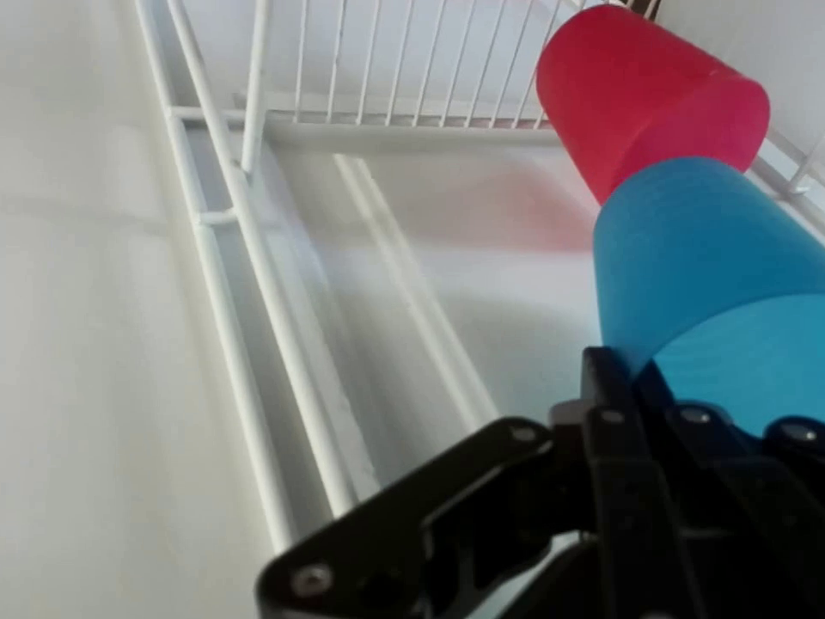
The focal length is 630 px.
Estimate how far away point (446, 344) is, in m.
0.213
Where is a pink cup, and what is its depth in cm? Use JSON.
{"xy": [638, 95], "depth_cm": 23.2}
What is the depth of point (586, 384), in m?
0.154
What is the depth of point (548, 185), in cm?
30.0
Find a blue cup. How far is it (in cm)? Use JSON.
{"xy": [724, 250], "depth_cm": 14.9}
